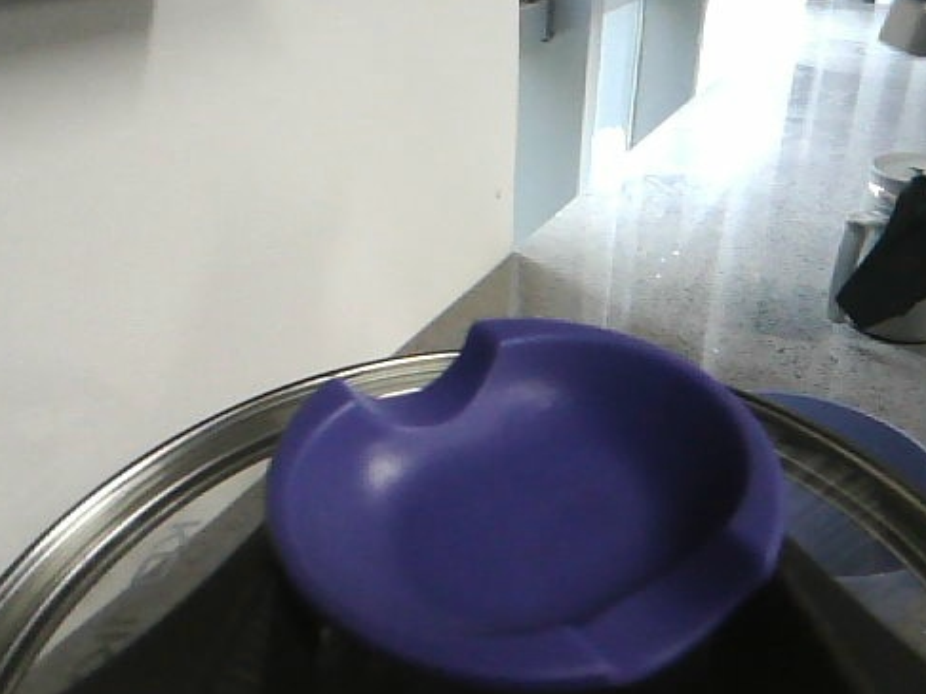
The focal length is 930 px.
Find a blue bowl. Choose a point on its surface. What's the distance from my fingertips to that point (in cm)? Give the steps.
Where the fingertips would meet: pixel (522, 576), depth ≈ 11.6 cm
Blue bowl: pixel (548, 518), depth ≈ 11.8 cm
Ahead = object depth − fingertip depth = 11.8 − 11.6 = 0.2 cm
Right of the fingertips ≈ 0.3 cm
Down from the fingertips ≈ -0.7 cm
Straight-line distance = √(ahead² + right² + down²) = √(0.2² + 0.3² + (-0.7)²) = 0.8 cm
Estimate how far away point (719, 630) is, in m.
0.107
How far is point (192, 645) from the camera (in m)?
0.079
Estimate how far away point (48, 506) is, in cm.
39.5
